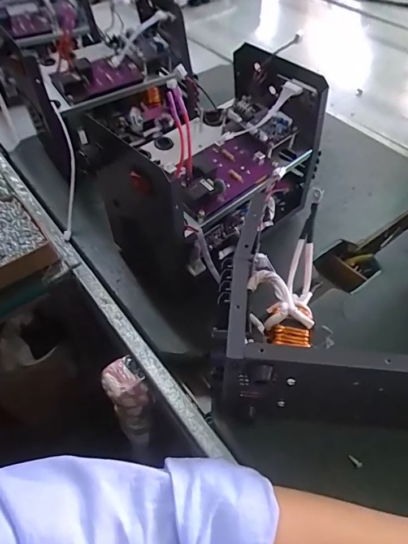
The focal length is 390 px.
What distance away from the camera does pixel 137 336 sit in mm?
509

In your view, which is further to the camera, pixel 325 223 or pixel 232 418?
pixel 325 223

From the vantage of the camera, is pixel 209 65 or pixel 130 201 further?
pixel 209 65

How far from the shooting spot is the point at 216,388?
1.406ft

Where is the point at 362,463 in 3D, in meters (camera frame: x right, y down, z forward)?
(0.167, 0.202, 0.411)

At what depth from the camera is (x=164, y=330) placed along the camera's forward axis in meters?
0.518

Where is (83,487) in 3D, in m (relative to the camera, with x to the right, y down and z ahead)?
(-0.084, 0.150, 0.272)

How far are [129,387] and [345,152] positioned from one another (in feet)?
1.878

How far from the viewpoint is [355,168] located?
0.713 meters

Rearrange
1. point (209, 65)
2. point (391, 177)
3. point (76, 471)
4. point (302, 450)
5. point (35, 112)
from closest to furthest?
point (76, 471) → point (302, 450) → point (35, 112) → point (391, 177) → point (209, 65)

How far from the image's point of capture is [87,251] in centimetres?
60.4

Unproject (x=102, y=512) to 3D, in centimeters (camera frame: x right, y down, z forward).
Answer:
(-6.8, 16.2, 26.2)

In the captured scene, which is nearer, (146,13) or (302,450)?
(302,450)

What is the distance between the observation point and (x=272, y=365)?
0.332 meters

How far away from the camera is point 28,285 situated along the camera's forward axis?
1.842ft

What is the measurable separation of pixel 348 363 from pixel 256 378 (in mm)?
78

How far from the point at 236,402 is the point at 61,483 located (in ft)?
0.676

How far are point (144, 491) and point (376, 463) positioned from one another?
26.4 centimetres

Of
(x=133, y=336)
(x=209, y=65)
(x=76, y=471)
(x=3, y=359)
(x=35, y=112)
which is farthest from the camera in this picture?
(x=209, y=65)

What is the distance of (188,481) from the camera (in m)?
0.289

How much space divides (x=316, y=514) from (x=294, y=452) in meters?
0.113

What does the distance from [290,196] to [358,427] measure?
0.350 meters

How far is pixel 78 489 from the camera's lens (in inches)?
10.58
